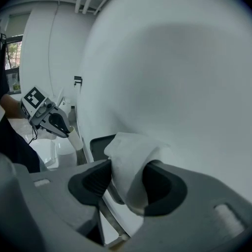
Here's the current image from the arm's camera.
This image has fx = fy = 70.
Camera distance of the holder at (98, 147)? 0.195 meters
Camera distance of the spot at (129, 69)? 0.181 meters
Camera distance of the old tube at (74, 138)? 0.249 meters
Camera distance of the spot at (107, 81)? 0.271 meters
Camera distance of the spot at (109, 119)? 0.293 meters
